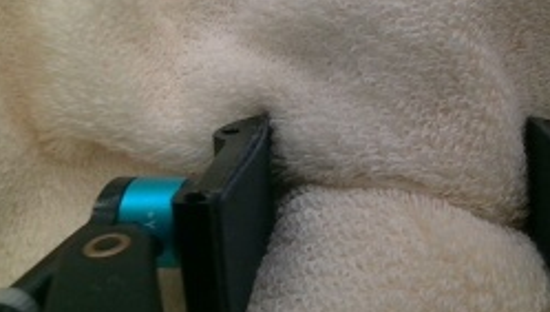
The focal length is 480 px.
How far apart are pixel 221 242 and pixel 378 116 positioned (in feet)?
0.13

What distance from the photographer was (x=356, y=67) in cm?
9.6

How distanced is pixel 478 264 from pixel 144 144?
2.86 inches

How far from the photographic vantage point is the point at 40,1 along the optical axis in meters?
0.13

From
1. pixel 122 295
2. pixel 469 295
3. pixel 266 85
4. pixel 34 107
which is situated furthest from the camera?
pixel 34 107

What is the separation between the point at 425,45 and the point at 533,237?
0.04 m

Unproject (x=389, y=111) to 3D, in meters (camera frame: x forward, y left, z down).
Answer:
(0.093, -0.023, -0.009)

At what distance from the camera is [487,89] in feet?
0.29

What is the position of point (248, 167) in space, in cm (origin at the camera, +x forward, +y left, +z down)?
(8.3, 0.4, 0.2)

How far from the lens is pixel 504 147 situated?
8.8cm

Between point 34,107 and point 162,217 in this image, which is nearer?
point 162,217

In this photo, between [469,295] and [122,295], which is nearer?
[122,295]

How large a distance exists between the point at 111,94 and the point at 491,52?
0.275 ft

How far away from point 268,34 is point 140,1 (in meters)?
0.05

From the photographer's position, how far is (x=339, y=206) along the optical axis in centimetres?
9.3

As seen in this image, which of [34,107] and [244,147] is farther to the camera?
[34,107]

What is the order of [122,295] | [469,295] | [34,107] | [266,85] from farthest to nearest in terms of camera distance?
[34,107] > [266,85] > [469,295] > [122,295]

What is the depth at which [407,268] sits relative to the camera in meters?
0.08

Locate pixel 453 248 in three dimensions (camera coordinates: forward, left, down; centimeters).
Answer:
(8.4, -3.3, 1.7)

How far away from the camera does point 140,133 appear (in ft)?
0.36

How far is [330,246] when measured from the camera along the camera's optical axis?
0.292 ft

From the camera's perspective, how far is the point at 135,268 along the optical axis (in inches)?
2.54

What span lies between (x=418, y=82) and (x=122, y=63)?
2.84 inches
